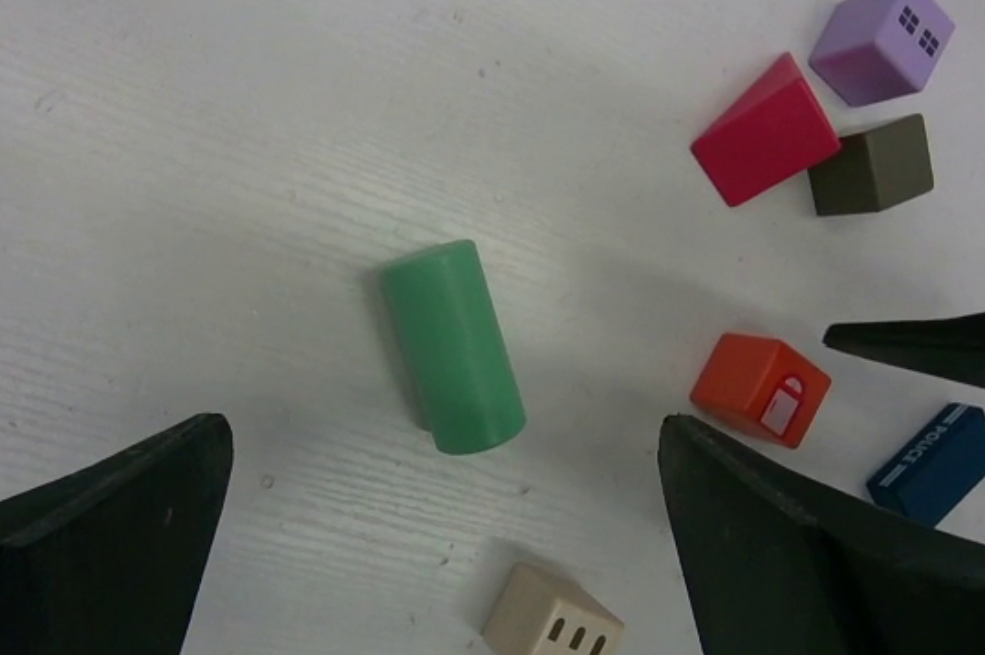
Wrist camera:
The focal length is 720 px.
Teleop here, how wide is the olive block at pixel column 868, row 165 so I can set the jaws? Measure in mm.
28
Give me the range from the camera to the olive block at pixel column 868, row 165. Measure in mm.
250
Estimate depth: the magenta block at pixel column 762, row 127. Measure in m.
0.244
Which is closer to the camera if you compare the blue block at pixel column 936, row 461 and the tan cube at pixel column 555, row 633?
tan cube
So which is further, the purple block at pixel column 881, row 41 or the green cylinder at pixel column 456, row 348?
purple block
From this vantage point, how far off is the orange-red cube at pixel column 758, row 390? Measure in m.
0.239
